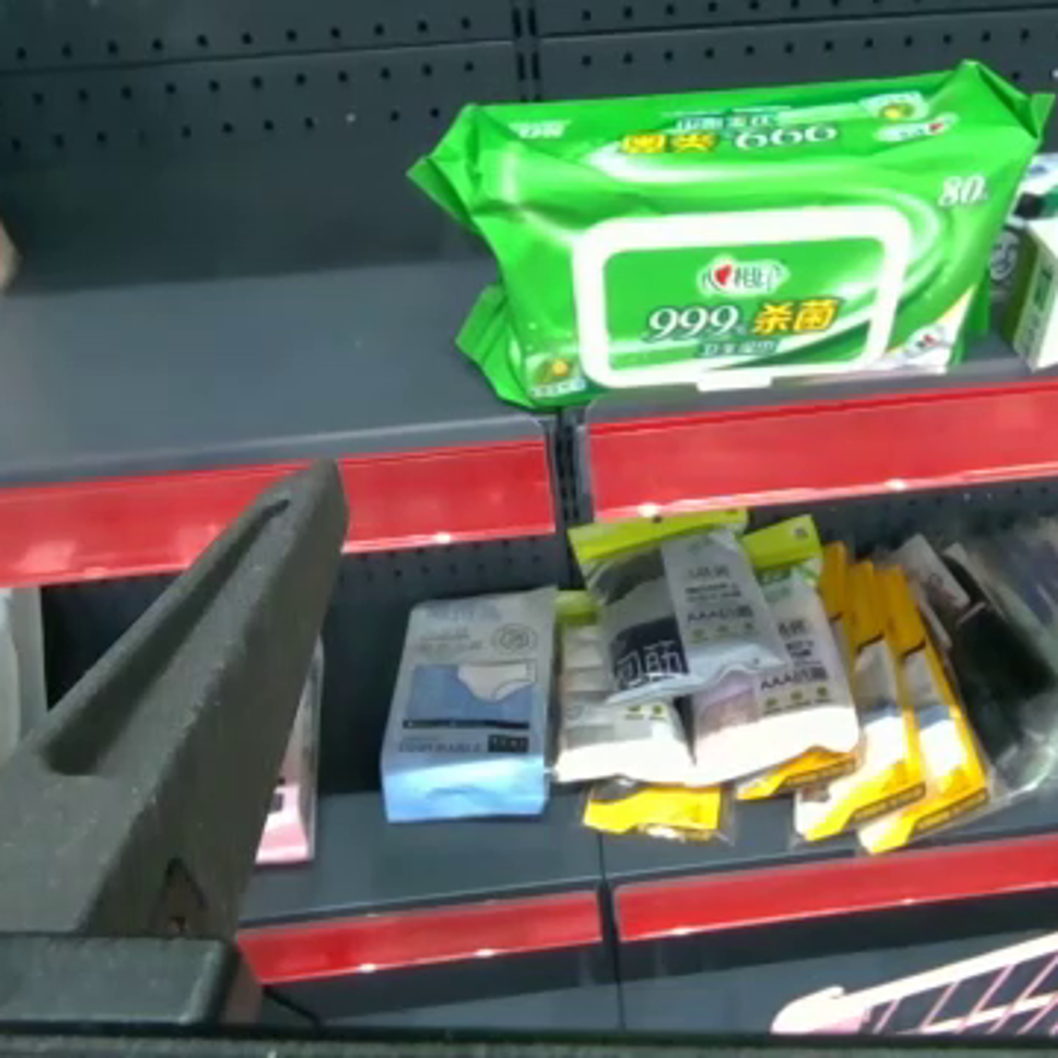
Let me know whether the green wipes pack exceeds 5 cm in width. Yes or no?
yes

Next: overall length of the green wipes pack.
18.1 cm

